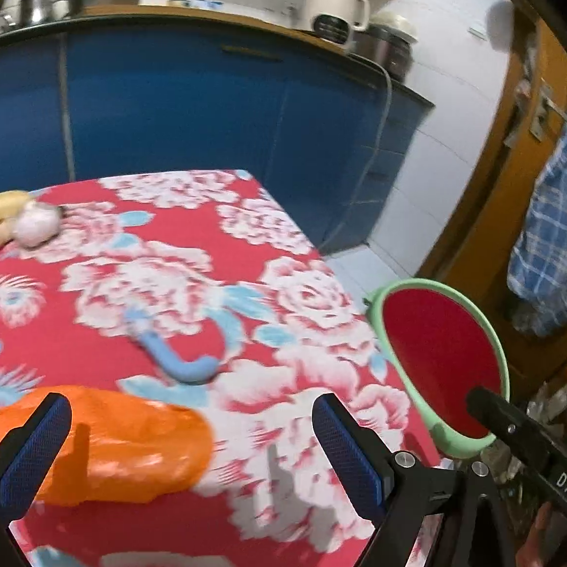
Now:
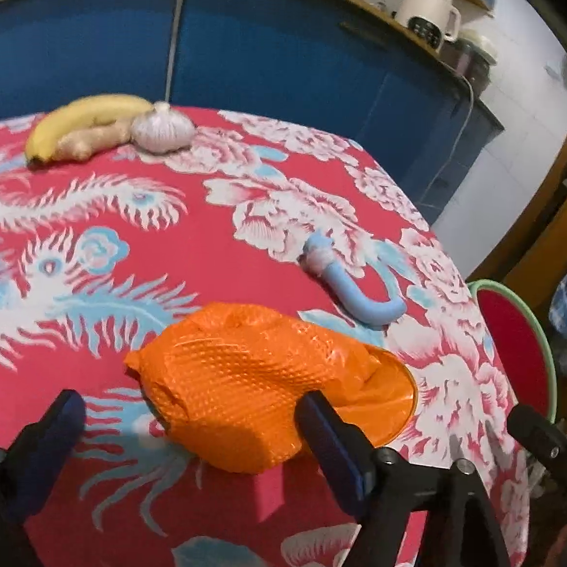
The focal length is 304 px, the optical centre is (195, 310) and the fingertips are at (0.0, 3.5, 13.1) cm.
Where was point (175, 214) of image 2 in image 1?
[35, 308]
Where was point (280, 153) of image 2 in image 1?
[146, 214]
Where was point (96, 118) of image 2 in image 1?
out of view
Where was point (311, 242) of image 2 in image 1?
[127, 317]
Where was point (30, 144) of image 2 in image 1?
out of view
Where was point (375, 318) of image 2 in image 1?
[189, 376]
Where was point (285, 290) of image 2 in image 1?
[109, 362]
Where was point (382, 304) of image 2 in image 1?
[194, 363]
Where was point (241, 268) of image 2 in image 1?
[76, 348]
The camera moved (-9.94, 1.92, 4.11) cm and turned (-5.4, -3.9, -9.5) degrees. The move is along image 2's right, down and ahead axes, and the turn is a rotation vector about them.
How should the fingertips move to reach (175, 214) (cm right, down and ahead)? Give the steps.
In image 1: (35, 308)
Lens distortion: too large to triangulate
Estimated depth ≈ 19.1 cm
Right of the camera ≈ -1.3 cm
Down from the camera ≈ -6.3 cm
Offset = (right, down, depth) - fingertips = (-1.3, -6.3, 19.1) - (0.0, 3.5, 13.1) = (-1.3, -9.8, 6.0) cm
If I closed now, would that point be between the fingertips? no
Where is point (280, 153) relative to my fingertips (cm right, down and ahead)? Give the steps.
In image 1: (146, 214)
Lens distortion: too large to triangulate
Estimated depth ≈ 27.2 cm
Right of the camera ≈ 8.7 cm
Down from the camera ≈ -16.2 cm
Offset = (right, down, depth) - fingertips = (8.7, -16.2, 27.2) - (0.0, 3.5, 13.1) = (8.7, -19.7, 14.1) cm
If I closed now, would that point be between the fingertips? no
